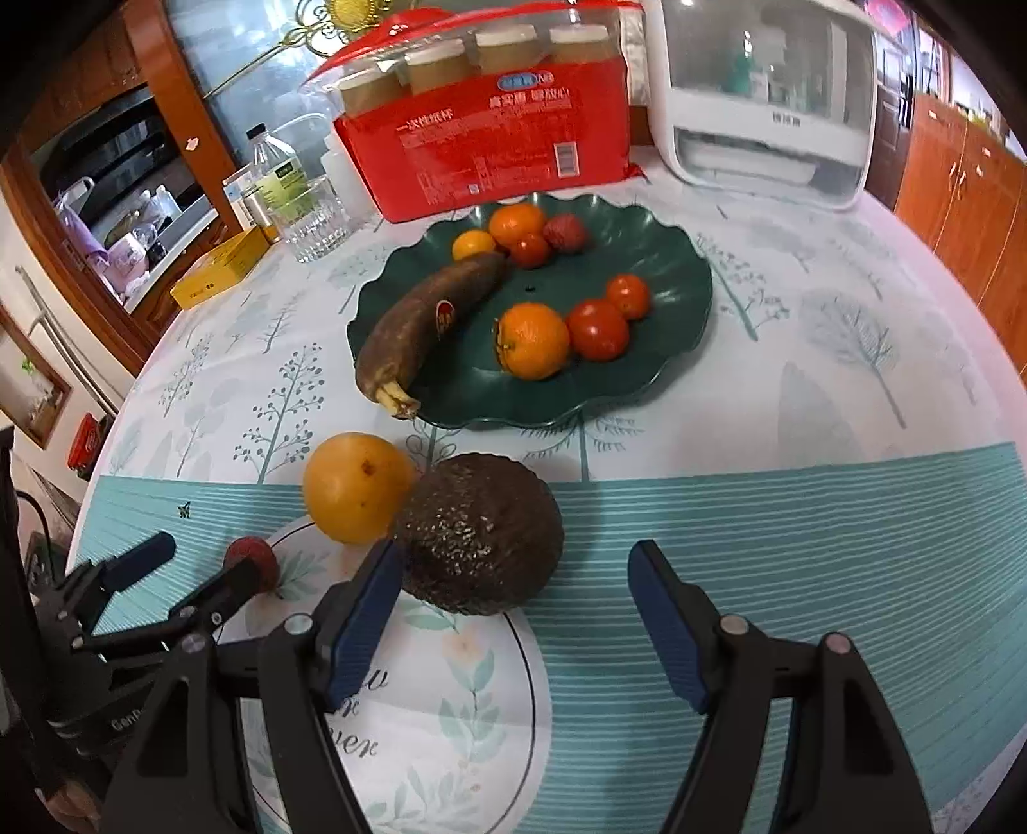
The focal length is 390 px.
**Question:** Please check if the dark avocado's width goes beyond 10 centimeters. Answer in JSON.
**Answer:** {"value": false}

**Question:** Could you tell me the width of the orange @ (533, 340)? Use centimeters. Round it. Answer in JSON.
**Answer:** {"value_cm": 4}

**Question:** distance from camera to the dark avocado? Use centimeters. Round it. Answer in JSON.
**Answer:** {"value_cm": 12}

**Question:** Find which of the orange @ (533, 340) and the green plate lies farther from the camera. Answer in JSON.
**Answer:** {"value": "green plate"}

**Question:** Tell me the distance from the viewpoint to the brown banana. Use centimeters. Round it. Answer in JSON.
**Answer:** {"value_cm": 21}

